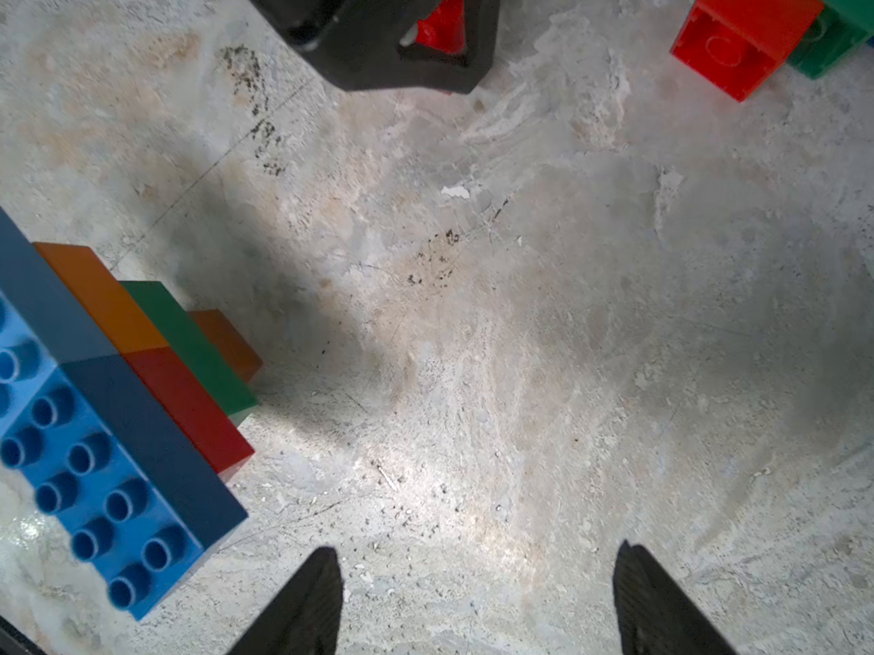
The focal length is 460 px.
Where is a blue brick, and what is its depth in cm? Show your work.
Location: (97, 447)
Edges: (43, 386), (190, 571)
Span in pixels = sqrt((190 - 43)**2 + (571 - 386)**2) = 236 px
True span ~ 6.3 cm
Depth = focal length * true span / span in pixels = 460 * 6.3 / 236 = 12.3 cm
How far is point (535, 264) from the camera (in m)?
0.182
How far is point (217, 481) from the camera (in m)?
0.141
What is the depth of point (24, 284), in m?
0.137
